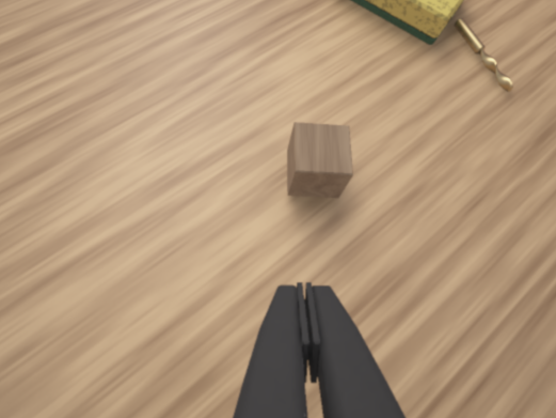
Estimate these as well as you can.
Operator: In this picture, how far from the camera is pixel 323,60? Give it in centimeters.
Robot: About 27.9 centimeters.
Operator: Does the block at 318,160 or pixel 136,36 sit farther from the camera?
Robot: Pixel 136,36.
Operator: Could you estimate how far pixel 323,5 is from the camera? Give it in centimeters.
Robot: About 30.1 centimeters.
Operator: Is distance camera to pixel 495,400 smaller than 10 centimeters? Return a boolean.
Robot: False
